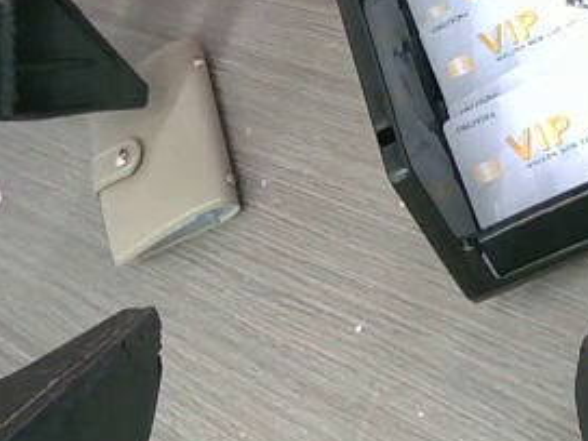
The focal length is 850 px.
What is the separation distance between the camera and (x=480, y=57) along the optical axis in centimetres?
36.4

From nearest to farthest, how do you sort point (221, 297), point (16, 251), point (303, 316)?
point (303, 316)
point (221, 297)
point (16, 251)

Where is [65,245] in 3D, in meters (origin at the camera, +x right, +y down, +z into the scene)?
(-0.128, 0.014, 0.495)

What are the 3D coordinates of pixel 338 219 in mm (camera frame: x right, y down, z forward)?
(22, 0, 402)

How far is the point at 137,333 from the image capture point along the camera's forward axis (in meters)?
0.140

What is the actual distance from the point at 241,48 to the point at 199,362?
0.547 ft

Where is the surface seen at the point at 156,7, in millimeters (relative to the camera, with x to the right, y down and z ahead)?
(-78, -123, 502)

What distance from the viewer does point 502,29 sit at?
361 millimetres

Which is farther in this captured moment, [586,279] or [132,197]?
[132,197]

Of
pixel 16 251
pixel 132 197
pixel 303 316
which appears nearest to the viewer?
pixel 303 316

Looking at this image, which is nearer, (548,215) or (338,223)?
(548,215)

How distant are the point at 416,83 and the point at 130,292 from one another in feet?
0.655

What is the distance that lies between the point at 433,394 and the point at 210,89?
205mm

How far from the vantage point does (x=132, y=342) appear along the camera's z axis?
137 millimetres

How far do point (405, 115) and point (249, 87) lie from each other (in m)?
0.148

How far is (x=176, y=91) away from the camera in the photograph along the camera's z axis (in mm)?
464

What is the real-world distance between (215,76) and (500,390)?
0.231 meters

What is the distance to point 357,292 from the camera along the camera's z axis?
387 millimetres

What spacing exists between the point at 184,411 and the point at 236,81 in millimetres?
173

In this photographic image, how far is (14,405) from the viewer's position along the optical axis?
10.2 cm

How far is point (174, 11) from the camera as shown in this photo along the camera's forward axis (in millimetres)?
493

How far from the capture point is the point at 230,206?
429mm

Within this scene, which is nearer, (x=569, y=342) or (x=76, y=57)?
(x=569, y=342)
